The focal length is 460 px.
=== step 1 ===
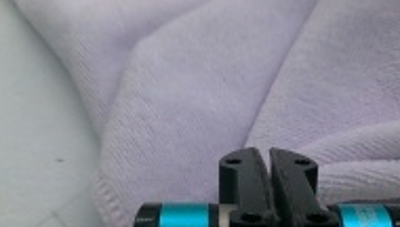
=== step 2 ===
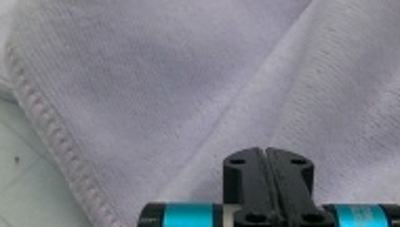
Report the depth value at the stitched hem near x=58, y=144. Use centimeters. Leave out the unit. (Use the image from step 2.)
10.2
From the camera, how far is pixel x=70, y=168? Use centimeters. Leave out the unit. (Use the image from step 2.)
10.1
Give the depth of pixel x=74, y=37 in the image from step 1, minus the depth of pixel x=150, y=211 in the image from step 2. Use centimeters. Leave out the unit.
10.2
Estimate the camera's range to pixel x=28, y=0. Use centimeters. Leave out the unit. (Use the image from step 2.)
10.8
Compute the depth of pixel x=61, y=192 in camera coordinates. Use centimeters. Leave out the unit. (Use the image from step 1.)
15.4
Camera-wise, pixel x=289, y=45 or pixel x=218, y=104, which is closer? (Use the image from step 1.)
pixel x=218, y=104
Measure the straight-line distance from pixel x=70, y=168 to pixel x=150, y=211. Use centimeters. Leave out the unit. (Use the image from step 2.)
2.6
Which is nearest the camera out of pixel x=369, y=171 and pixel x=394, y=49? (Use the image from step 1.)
pixel x=369, y=171
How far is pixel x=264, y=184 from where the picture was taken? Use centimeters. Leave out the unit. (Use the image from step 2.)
8.7
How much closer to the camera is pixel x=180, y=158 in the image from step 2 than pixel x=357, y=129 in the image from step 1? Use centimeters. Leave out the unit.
2.4
